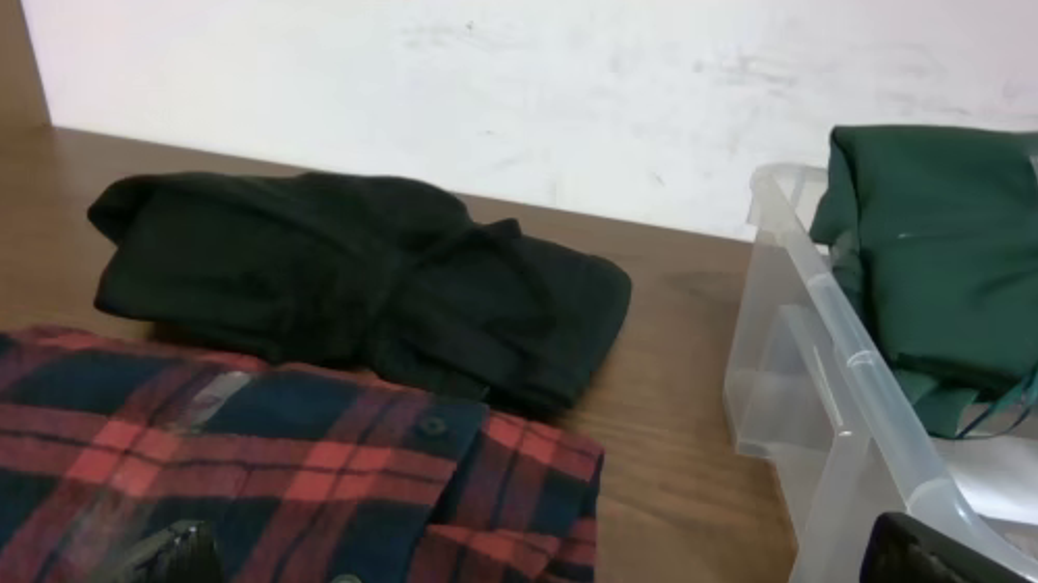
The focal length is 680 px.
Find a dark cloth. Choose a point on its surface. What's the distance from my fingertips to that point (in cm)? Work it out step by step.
Where the fingertips would meet: pixel (520, 553), depth: about 9.5 cm
Dark cloth: pixel (331, 270), depth: about 35.1 cm
Forward = object depth - fingertip depth = 35.1 - 9.5 = 25.6 cm
Right of the fingertips: about -10.1 cm
Down from the fingertips: about -5.7 cm
Distance = sqrt(forward^2 + right^2 + down^2) = sqrt(25.6^2 + (-10.1)^2 + (-5.7)^2) = 28.1 cm
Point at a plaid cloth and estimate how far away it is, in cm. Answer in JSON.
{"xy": [69, 438], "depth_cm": 23.7}
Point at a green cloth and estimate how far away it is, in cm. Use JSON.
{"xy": [935, 227], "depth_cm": 27.9}
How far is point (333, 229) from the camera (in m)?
0.369
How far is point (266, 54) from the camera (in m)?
0.581
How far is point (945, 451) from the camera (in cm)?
37.1
